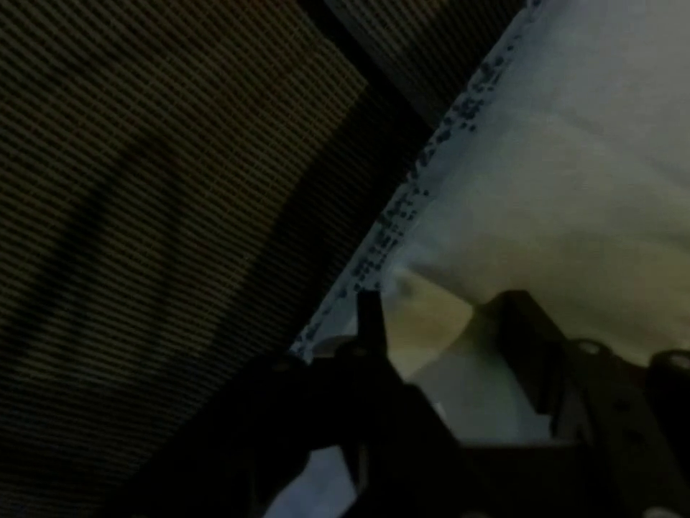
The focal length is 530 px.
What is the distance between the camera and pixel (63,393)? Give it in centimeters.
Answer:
29.8 cm
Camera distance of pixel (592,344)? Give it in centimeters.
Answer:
12.7 cm
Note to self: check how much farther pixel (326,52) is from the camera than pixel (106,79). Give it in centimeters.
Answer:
4.1 cm
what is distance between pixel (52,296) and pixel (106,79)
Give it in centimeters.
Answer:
11.4 cm
